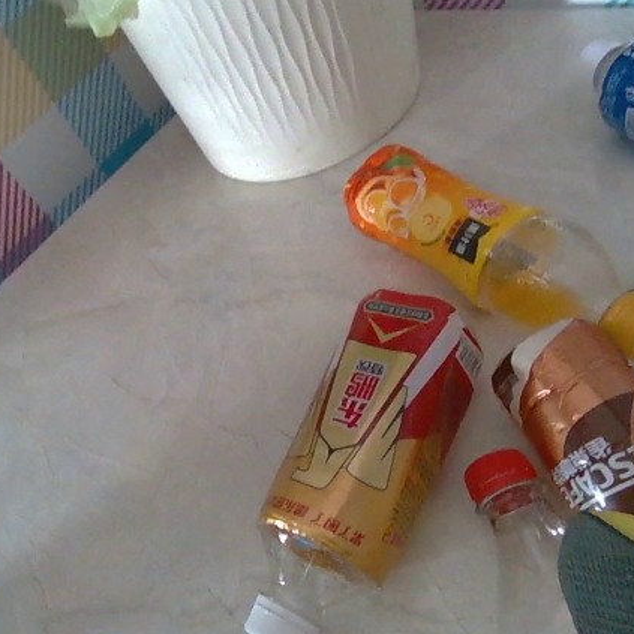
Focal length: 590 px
Prompt: How far sideways must you move the gripper to be aligned with the red-and-gold bottle at pixel 379,435? Reply in plain English.
Response: The side offset from the fingertips to the red-and-gold bottle at pixel 379,435 works out to 0.052 metres to the right.

Prompt: Gripper aimed at the orange-labelled bottle at pixel 454,225, within 0.05 metres? True or false?
Response: False

Prompt: Estimate the vertical offset, in the gripper's own frame, from the end-effector axis to the bin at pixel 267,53. Reply in plain English.
Response: In the eye-in-hand camera, the up/down gap between the gripper's aim and the bin is 0.061 metres up.

Prompt: What's the approach-axis offset to the red-and-gold bottle at pixel 379,435 from the fingertips? Reply in plain English.
Response: The red-and-gold bottle at pixel 379,435 lies ahead of the gripper tips, along the gripper axis, by 0.150 metres.

Prompt: Robot self-check: advance 0.3 metres in gripper direction; still short of the bin? True or false?
Response: True

